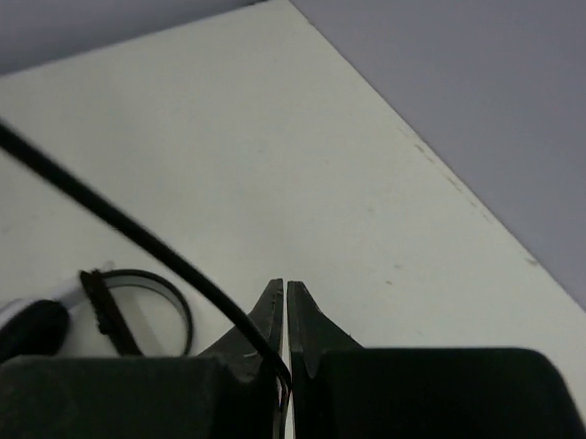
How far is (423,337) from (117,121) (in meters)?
0.512

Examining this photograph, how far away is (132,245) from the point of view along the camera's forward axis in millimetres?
487

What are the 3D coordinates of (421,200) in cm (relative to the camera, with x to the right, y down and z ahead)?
(18.6, -2.8, 57.6)

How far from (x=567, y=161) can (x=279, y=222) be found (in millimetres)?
351

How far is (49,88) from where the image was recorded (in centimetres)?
59.1

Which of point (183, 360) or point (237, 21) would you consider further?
point (237, 21)

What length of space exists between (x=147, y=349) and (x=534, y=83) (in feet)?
1.724

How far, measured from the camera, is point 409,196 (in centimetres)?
57.8

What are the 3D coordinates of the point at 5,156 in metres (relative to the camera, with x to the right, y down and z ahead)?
(-0.387, -0.084, 0.526)

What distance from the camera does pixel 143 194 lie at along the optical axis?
1.720ft

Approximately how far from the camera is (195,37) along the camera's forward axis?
684 millimetres

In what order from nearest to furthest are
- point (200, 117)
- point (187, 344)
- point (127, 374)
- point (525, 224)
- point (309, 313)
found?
point (127, 374), point (309, 313), point (187, 344), point (525, 224), point (200, 117)

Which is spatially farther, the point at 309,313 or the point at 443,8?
the point at 443,8

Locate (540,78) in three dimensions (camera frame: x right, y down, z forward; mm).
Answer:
(275, -158, 442)

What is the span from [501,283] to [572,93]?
244 millimetres

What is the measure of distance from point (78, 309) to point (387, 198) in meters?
0.419

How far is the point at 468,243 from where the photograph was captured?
0.551m

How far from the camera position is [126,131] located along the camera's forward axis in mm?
570

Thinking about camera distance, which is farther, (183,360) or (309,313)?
(309,313)

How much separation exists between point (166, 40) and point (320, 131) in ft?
1.027

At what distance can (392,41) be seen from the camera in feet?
1.964

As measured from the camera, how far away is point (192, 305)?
46.1 centimetres

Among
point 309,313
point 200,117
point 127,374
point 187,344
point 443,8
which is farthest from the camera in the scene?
point 200,117
